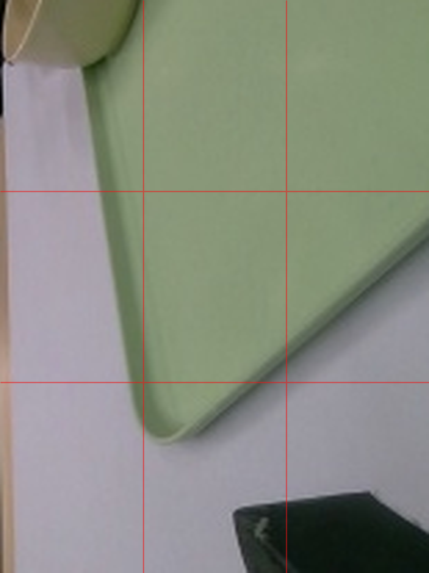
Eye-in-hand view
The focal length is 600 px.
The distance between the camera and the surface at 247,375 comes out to 22.1 cm.
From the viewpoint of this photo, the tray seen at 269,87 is 25.1 cm away.
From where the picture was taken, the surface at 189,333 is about 27.2 cm away.
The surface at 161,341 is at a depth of 29.1 cm.
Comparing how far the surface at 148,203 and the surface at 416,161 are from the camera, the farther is the surface at 148,203.
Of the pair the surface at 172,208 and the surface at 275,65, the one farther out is the surface at 172,208.
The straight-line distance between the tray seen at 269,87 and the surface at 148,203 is 10.4 cm.
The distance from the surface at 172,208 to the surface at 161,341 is 6.7 cm.
